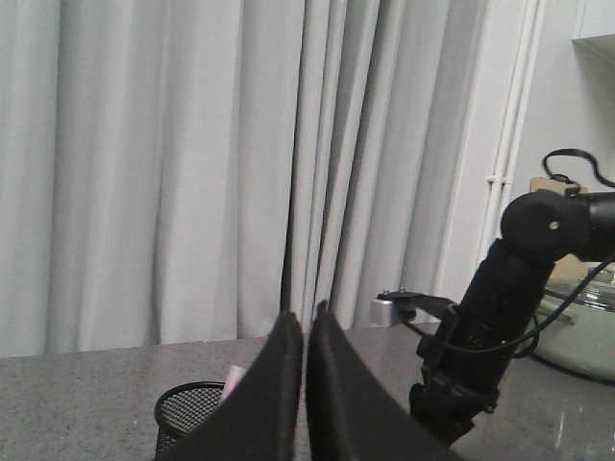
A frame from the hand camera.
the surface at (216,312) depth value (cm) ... 75.9
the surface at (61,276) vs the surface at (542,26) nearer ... surface at (61,276)
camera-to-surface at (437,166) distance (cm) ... 102.4
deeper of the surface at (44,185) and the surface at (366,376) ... surface at (44,185)
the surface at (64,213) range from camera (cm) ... 64.2
